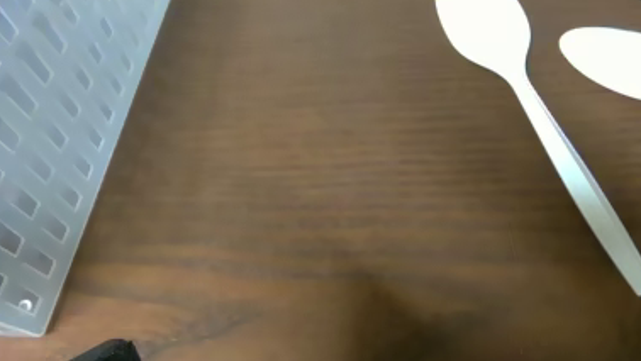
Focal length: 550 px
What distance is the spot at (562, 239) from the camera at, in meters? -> Approximately 0.191 m
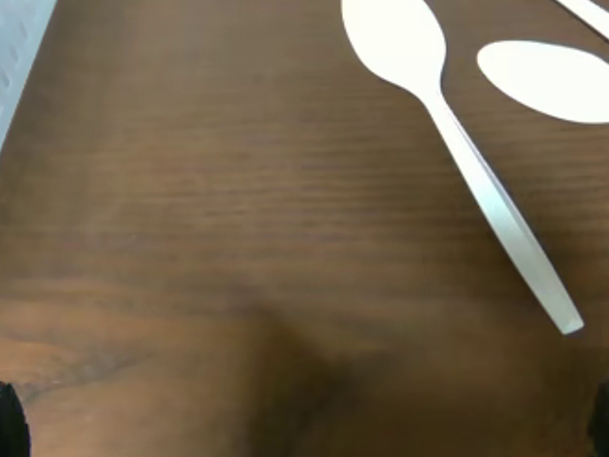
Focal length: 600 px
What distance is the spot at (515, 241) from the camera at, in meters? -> Approximately 0.207 m
